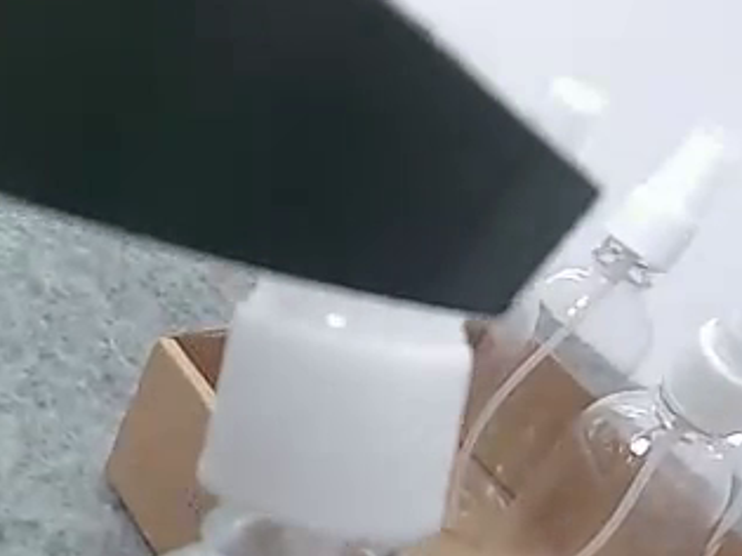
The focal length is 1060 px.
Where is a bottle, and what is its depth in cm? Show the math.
Location: (613, 519)
Edge pixels: (583, 412), (730, 496)
Span in pixels = √((730 - 583)² + (496 - 412)²) = 169 px
Actual span ≈ 4.0 cm
Depth = focal length · actual span / span in pixels = 1060 · 4.0 / 169 = 25.1 cm
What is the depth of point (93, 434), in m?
0.323
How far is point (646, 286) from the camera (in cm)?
31.2
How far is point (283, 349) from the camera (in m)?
0.102
